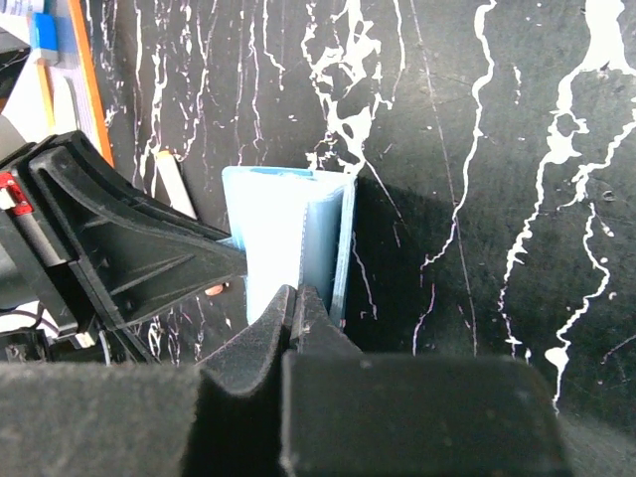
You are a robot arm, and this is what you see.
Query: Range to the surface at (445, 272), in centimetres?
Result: approximately 17.2 cm
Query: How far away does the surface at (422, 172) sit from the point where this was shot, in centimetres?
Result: approximately 17.5 cm
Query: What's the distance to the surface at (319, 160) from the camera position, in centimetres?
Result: approximately 21.9 cm
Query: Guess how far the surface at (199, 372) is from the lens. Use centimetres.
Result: approximately 4.0 cm
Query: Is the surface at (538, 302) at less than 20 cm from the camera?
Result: yes
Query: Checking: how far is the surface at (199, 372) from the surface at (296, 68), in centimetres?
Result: approximately 21.0 cm
